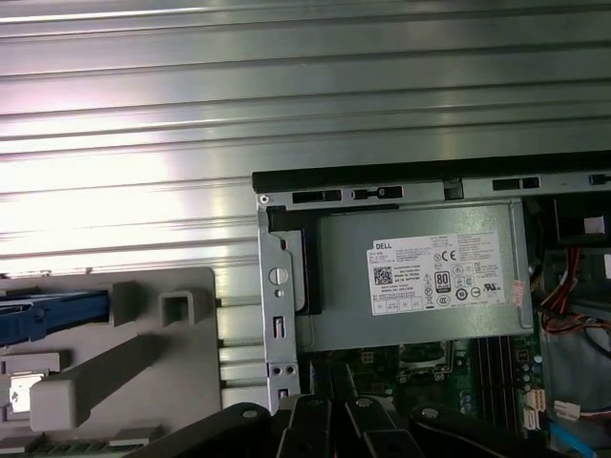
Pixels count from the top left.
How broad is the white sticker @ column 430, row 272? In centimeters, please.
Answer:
4.2cm.
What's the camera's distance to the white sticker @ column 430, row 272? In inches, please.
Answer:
8.5in.
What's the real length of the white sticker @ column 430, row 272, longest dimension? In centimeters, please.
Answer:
7.7cm.
